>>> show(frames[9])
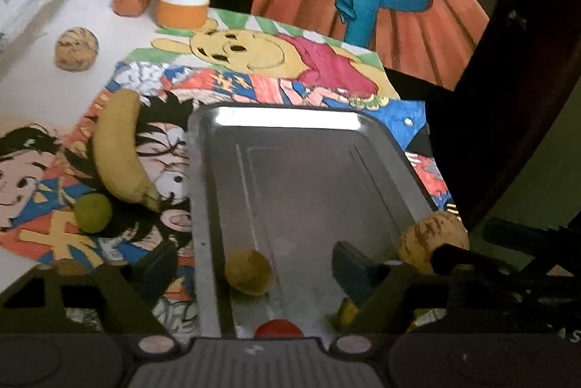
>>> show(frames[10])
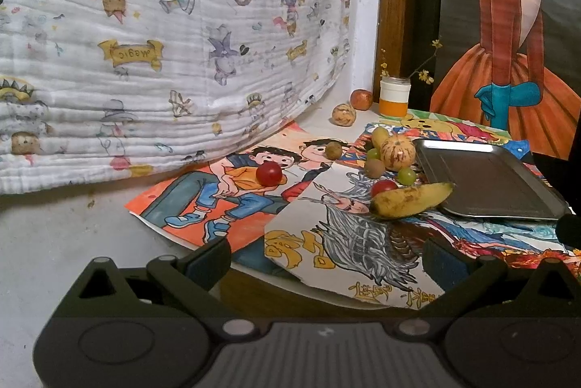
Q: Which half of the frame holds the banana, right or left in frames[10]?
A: Right.
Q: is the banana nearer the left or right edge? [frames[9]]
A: Left.
